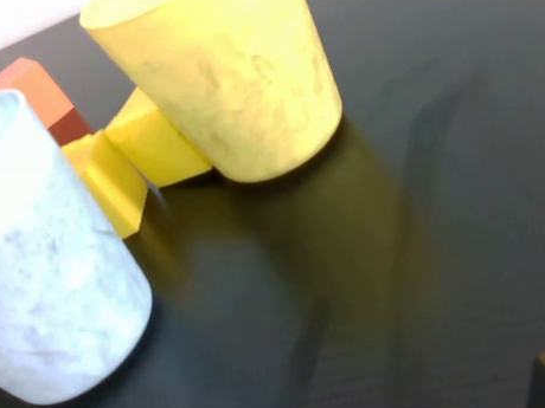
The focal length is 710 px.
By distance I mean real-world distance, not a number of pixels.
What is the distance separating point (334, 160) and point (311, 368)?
0.293ft

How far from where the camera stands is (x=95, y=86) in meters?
0.450

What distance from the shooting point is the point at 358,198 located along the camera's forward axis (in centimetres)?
23.3

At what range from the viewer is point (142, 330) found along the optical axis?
0.763ft

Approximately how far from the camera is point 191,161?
286 millimetres

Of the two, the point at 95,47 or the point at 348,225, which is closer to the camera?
the point at 348,225

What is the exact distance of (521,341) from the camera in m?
0.166

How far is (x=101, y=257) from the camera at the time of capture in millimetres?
219

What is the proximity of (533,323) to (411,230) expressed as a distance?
0.051 metres

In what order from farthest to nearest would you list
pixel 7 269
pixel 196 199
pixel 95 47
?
pixel 95 47
pixel 196 199
pixel 7 269

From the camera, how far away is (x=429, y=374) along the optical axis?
0.561ft

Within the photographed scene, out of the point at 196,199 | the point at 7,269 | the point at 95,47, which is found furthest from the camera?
the point at 95,47

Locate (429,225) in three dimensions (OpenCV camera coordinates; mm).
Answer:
(46, 6, 207)

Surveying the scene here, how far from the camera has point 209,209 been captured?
10.65 inches

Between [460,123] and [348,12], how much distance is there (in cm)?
13.0

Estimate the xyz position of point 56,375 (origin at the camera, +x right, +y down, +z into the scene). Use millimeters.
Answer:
(-65, 51, 217)

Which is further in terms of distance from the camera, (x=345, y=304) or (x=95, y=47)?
(x=95, y=47)

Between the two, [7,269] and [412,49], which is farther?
[412,49]

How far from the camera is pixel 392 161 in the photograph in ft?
0.783

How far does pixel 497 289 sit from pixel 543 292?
0.038 feet

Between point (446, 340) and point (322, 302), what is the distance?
41mm

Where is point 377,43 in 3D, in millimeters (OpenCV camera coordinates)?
(45, -69, 307)
